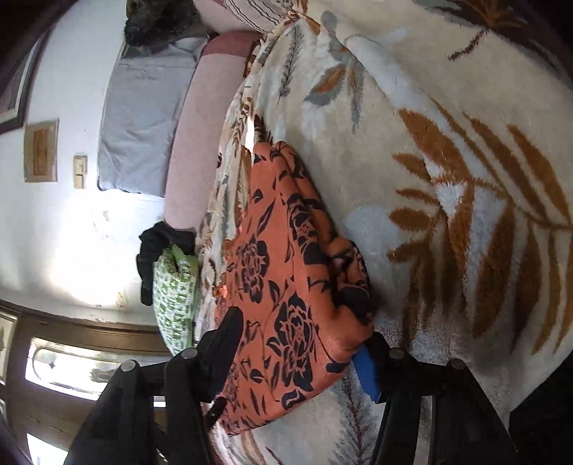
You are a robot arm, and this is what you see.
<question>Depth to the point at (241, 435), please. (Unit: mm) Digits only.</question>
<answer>314</answer>
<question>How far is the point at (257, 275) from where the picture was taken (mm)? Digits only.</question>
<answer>226</answer>
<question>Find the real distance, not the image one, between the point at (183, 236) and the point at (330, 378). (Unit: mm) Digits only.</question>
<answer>752</answer>
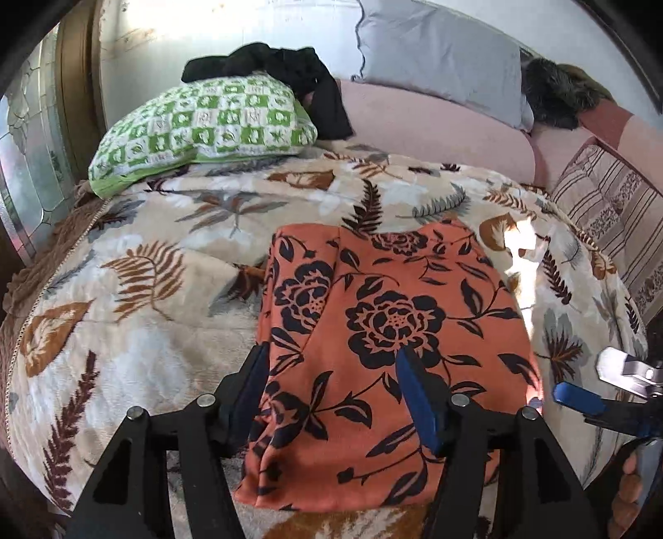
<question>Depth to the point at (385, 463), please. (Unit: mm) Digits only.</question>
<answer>118</answer>
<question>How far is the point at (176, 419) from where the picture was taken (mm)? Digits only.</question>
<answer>62</answer>
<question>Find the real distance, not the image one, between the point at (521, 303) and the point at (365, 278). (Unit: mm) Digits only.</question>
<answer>248</answer>
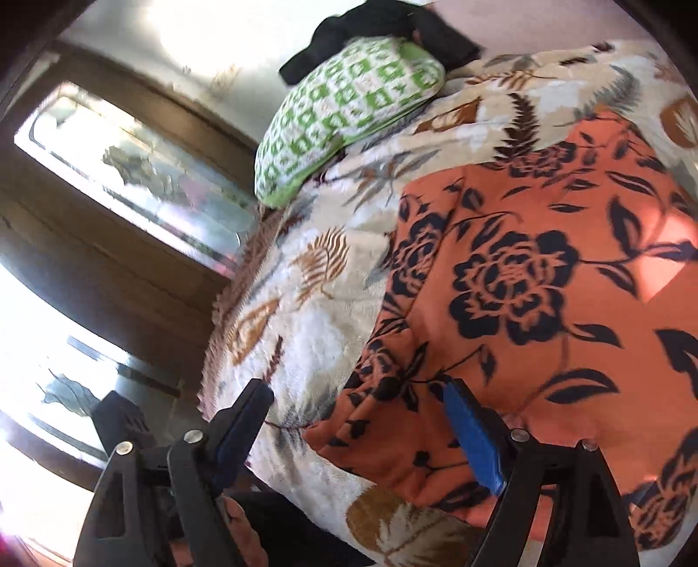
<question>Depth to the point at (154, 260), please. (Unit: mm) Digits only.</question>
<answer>744</answer>
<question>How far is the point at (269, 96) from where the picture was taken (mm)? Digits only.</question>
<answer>816</answer>
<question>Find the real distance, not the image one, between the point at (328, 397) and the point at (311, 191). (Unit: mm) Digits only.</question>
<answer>478</answer>
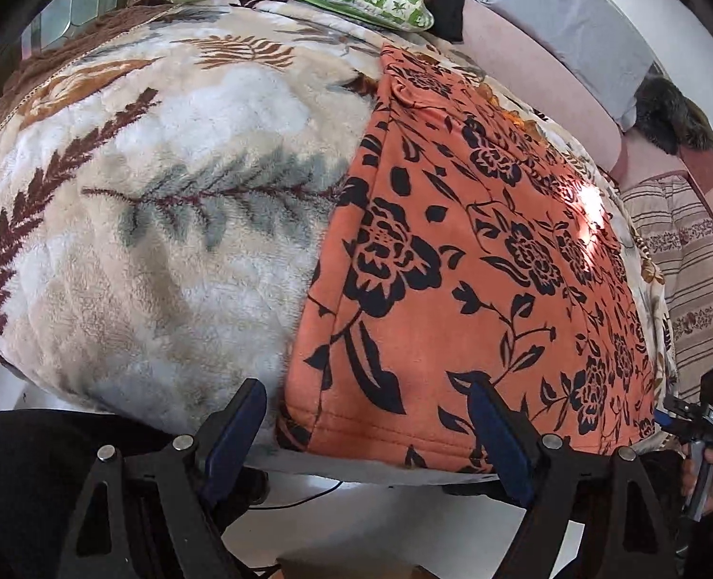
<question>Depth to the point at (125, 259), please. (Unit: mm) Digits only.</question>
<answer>102</answer>
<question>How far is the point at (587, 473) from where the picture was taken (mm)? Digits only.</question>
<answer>46</answer>
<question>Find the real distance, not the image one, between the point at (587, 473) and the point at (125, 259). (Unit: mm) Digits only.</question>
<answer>183</answer>
